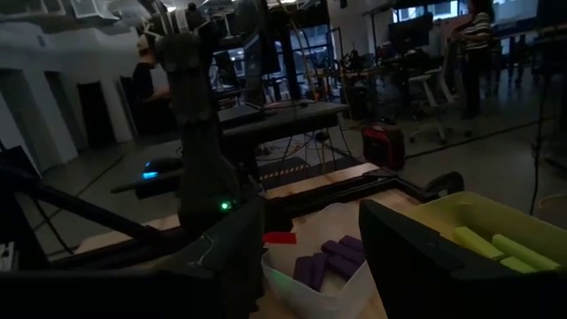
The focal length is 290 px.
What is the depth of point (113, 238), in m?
0.629
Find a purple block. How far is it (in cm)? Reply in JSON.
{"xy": [331, 247], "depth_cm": 45.2}
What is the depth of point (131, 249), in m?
0.570
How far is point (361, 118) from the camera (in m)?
4.624
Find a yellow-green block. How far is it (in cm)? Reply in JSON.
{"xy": [467, 238], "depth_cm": 42.1}
